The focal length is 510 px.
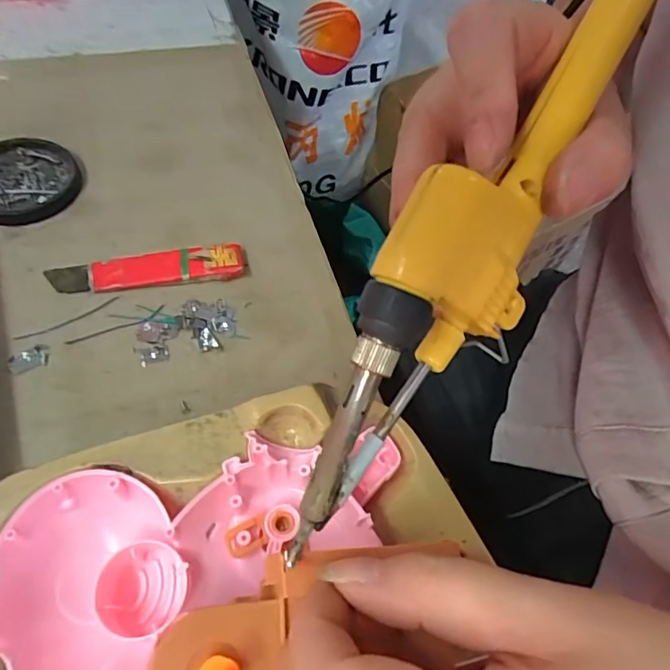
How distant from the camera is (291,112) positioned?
70.9 centimetres

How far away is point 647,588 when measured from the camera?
22.4 cm

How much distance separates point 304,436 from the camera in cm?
20.1

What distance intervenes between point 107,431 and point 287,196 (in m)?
0.183

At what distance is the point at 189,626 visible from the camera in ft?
0.444

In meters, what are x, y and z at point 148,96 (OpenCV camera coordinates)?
(-0.136, -0.174, 0.373)

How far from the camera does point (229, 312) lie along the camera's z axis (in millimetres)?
283

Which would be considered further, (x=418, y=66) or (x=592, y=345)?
(x=418, y=66)

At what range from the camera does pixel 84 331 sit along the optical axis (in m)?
0.270

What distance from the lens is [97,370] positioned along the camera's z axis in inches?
10.15

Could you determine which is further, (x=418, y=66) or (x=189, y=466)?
(x=418, y=66)

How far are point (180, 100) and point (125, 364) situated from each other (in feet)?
0.724

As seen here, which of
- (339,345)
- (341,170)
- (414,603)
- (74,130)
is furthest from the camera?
(341,170)

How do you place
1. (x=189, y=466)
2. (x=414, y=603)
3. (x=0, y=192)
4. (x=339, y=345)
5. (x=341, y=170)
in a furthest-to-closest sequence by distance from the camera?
(x=341, y=170), (x=0, y=192), (x=339, y=345), (x=189, y=466), (x=414, y=603)

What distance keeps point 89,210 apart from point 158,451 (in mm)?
192

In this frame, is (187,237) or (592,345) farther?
(187,237)

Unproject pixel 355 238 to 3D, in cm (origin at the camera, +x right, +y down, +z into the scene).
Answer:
(3.1, -14.7, 77.7)

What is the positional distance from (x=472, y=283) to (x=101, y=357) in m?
0.201

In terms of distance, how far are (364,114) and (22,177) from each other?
0.577m

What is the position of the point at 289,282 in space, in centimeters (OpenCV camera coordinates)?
(-2.7, -3.1, 30.2)

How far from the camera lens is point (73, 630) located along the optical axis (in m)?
0.178

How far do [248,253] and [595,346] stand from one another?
0.196 metres

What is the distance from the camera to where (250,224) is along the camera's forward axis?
31.9cm
